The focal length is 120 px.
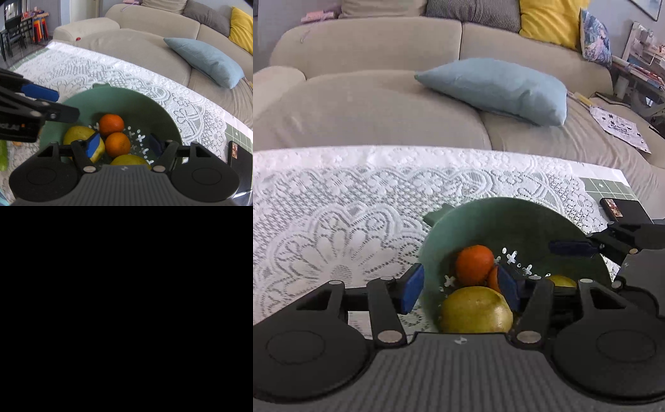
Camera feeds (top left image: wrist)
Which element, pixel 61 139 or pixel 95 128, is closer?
pixel 61 139

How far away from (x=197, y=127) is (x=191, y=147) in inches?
9.34

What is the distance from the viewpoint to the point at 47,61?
17.13 inches

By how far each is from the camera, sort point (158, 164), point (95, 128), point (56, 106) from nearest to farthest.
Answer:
point (158, 164)
point (56, 106)
point (95, 128)

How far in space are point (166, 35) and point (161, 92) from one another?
32.91 inches

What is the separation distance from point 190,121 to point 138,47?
462 millimetres

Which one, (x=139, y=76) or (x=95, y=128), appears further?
(x=139, y=76)

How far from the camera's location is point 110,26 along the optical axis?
3.041 ft

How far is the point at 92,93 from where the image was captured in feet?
0.660

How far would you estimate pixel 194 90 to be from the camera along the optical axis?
0.411m

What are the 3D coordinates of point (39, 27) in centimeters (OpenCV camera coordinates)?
(-178.7, -166.7, 155.5)

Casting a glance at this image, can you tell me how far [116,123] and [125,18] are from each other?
3.947 feet

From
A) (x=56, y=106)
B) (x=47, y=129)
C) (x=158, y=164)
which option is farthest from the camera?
(x=47, y=129)

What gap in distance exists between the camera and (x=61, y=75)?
1.182ft

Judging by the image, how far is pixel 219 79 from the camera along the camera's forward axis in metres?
0.387

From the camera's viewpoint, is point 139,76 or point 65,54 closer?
point 139,76

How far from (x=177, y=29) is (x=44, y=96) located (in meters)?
1.108

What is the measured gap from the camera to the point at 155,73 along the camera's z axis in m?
0.413

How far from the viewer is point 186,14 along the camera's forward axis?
0.729 m

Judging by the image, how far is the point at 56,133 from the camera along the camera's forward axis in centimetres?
16.6

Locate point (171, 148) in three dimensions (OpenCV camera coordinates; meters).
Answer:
(0.036, 0.032, 0.082)

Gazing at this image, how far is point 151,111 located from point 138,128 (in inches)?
1.96

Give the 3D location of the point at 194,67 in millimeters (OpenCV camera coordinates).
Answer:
(358, -203, 510)
